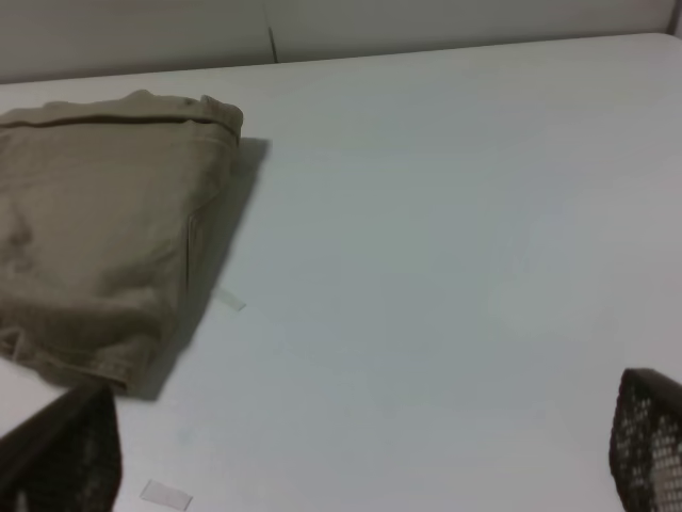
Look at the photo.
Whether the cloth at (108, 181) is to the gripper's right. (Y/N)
N
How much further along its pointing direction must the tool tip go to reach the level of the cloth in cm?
approximately 39.2 centimeters
